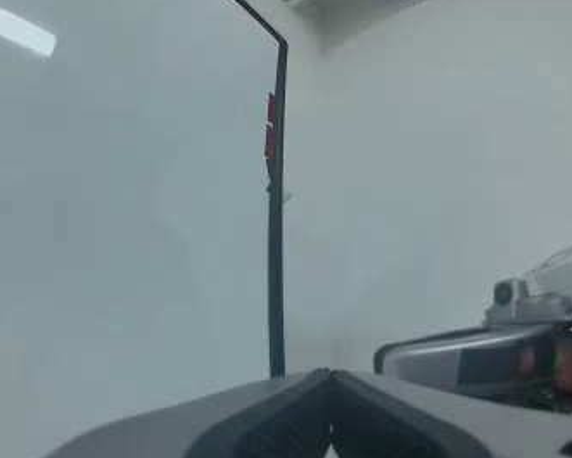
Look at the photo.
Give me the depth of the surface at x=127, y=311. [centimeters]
17.9

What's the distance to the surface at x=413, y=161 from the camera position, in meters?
0.811

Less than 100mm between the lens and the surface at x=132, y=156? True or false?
False.

